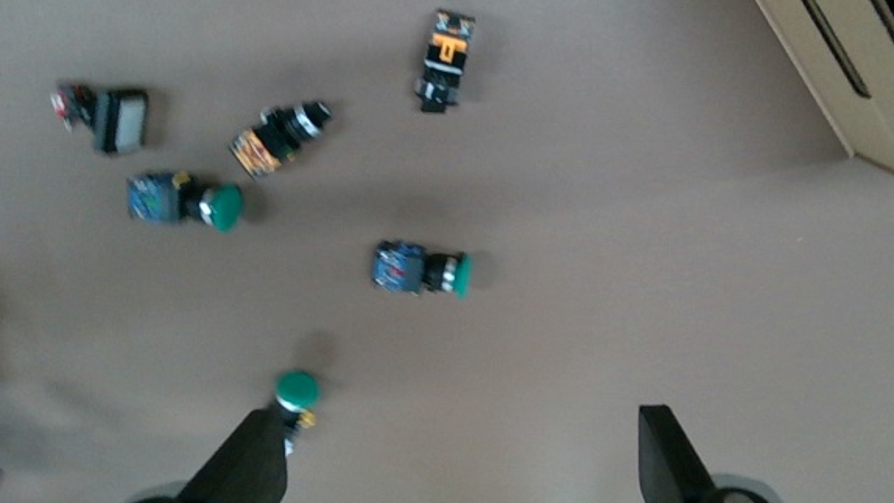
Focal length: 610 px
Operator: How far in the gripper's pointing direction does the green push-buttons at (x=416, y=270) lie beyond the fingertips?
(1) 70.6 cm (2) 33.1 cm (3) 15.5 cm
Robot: (2)
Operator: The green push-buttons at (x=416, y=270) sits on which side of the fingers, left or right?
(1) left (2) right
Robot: (1)
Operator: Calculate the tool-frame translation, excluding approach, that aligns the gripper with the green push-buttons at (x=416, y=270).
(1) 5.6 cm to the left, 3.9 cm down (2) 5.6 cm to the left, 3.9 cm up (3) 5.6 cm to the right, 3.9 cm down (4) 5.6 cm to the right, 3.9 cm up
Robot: (1)
